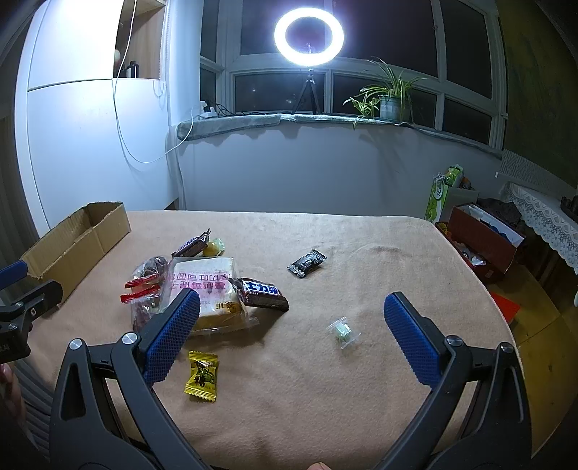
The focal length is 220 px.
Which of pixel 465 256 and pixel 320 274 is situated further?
pixel 465 256

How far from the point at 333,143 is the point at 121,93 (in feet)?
2.497

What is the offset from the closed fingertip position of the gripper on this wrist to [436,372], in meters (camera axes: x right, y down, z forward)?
(0.049, 0.013, -0.078)

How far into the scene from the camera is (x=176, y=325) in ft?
0.259

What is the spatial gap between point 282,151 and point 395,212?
54.3cm

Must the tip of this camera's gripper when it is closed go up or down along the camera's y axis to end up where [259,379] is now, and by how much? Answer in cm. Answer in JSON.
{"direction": "down", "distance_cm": 10.0}

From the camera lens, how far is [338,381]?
0.165 meters

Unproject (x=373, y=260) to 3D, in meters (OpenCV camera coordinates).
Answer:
(0.129, 0.049, 0.324)

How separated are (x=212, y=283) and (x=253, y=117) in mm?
692

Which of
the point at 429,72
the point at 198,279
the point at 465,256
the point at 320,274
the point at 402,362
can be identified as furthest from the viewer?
the point at 429,72

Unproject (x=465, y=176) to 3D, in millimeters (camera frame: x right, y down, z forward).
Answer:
(790, -231, 749)

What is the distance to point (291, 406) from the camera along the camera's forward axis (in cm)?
14.4

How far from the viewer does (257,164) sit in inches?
32.24

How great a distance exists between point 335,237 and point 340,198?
51.5 centimetres

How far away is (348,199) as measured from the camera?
0.865 metres

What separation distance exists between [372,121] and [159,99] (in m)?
0.816

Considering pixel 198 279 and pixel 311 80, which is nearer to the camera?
pixel 198 279

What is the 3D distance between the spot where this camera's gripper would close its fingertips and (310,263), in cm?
18.3

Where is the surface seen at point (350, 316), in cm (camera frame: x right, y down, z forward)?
(6.9, 10.1, 23.3)

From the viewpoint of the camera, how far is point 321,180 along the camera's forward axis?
2.734 ft

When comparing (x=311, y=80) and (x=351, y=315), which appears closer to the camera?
(x=351, y=315)

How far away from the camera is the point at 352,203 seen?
872 mm

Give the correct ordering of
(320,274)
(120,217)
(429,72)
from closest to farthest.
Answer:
(320,274)
(120,217)
(429,72)

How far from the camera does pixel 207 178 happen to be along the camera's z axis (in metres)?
0.854

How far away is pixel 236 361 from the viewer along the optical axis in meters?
0.183

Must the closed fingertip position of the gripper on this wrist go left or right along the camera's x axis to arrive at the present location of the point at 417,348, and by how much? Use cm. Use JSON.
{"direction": "right", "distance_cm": 4.9}
